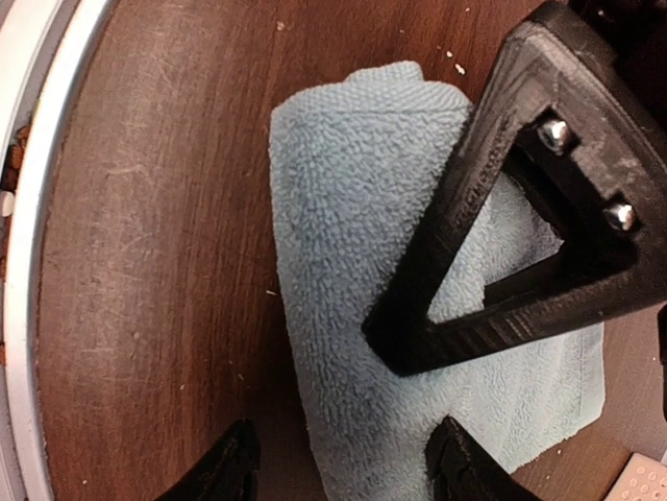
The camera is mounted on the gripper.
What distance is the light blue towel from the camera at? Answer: The depth is 7.5 centimeters.
